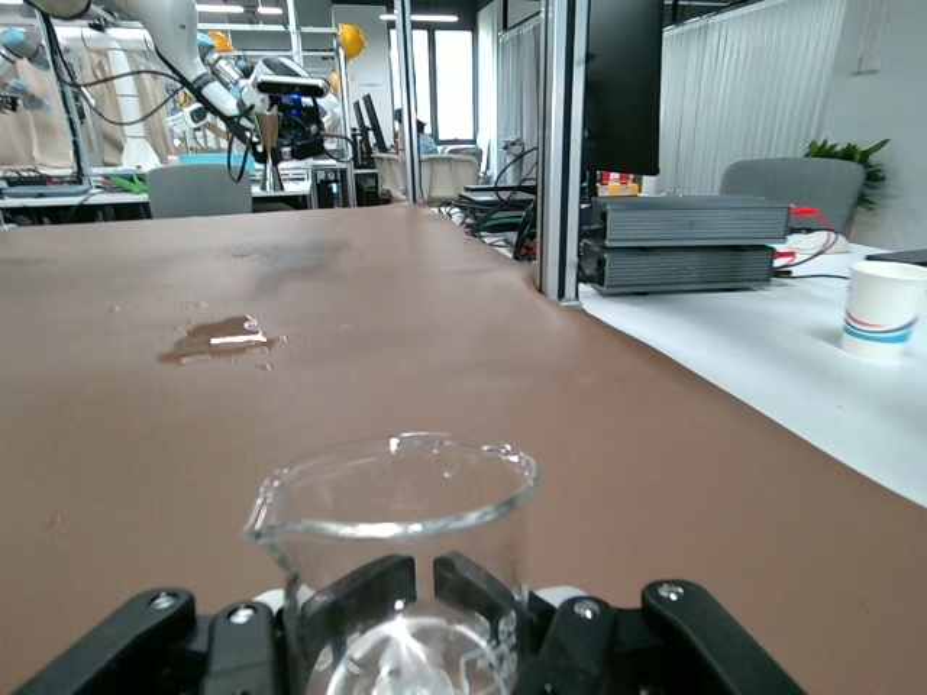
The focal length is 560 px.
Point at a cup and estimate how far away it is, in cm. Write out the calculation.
Pixel: (887, 290)
Opposite edges: (877, 359), (890, 262)
Size in the image = √((890 - 877)² + (359 - 262)²) = 98 px
Real size ≈ 9.4 cm
Distance = focal length · real size / size in the image = 560 · 9.4 / 98 = 53.7 cm
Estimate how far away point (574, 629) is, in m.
0.105
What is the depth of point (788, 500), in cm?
32.3
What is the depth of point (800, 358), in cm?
54.9
